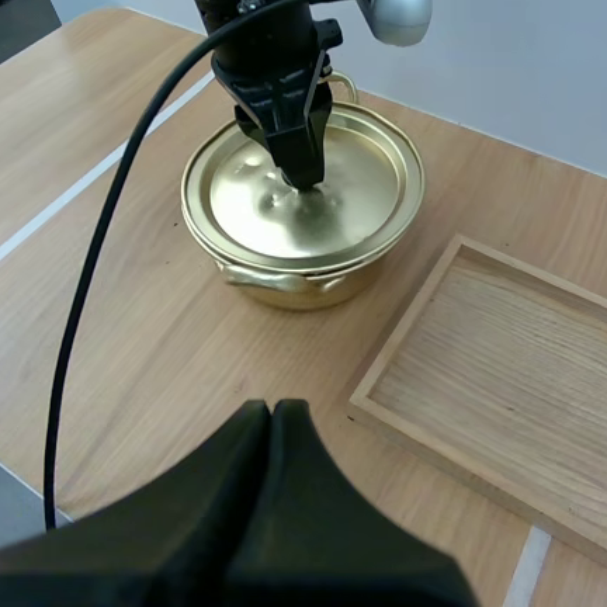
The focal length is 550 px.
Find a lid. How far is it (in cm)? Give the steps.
Position in the image: (245, 214)
Edges: (185, 215), (422, 170)
Apparent size = sqrt((422 - 185)^2 + (215 - 170)^2) = 241 px
Physical size: about 16.6 cm
Distance from the camera = focal length * physical size / apparent size = 550 * 16.6 / 241 = 37.9 cm
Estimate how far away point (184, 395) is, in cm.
36.7
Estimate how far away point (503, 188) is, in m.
0.475
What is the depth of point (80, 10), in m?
0.718
